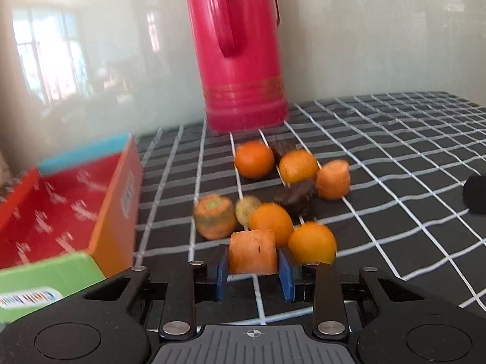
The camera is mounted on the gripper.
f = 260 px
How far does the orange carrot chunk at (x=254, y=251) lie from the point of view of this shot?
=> 13.8 centimetres
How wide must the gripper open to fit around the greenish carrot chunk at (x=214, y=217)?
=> 3.4 centimetres
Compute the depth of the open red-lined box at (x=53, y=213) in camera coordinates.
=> 28.0 centimetres
